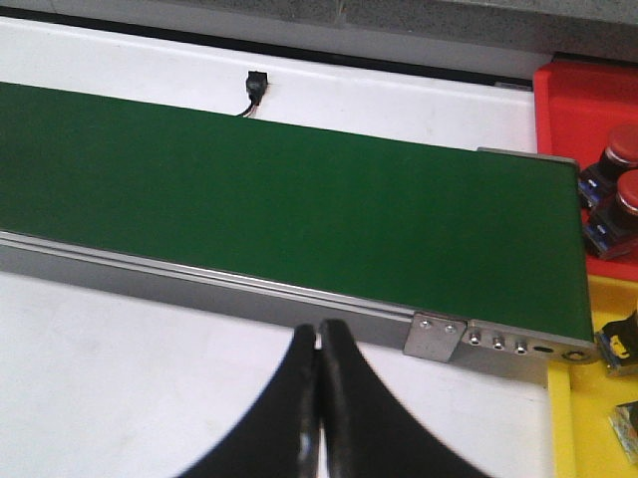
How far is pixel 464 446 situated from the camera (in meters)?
0.334

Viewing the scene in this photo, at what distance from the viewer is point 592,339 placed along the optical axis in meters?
0.303

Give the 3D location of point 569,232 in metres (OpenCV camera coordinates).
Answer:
(0.179, 0.004, 0.349)

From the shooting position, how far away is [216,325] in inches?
15.24

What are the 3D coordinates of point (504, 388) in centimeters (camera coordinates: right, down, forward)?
(13.6, 11.6, 35.7)

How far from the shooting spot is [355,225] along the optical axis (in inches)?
13.94

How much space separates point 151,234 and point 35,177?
4.47 inches

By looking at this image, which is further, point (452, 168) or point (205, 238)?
point (452, 168)

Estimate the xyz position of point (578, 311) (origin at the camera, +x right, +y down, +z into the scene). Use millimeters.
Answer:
(167, 53, 315)

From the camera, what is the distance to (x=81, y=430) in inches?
13.51

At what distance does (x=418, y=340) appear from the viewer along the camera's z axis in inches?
13.55

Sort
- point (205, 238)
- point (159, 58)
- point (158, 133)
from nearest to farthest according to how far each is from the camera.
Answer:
point (205, 238)
point (158, 133)
point (159, 58)

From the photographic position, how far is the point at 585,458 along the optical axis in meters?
0.328

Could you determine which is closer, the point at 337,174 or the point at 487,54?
the point at 337,174

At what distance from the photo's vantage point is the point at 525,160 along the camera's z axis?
0.386 meters

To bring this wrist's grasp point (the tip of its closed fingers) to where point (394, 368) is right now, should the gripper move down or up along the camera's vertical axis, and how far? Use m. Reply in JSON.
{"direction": "down", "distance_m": 0.073}

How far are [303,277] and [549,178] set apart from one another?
0.204 meters

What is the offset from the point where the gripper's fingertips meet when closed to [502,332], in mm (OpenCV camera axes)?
(113, 33, 191)

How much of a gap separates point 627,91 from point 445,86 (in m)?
0.181

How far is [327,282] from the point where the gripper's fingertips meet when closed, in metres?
0.212

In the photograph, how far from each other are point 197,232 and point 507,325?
21.7cm

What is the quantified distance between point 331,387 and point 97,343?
0.346m

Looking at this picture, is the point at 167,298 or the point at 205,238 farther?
the point at 167,298

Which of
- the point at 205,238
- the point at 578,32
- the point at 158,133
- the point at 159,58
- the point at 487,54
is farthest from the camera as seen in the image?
the point at 159,58

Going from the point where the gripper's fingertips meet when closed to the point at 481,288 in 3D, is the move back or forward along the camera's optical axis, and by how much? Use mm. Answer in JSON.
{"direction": "forward", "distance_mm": 208}

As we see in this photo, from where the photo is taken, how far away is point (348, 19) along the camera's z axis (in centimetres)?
50.8

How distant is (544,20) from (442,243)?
0.266 m
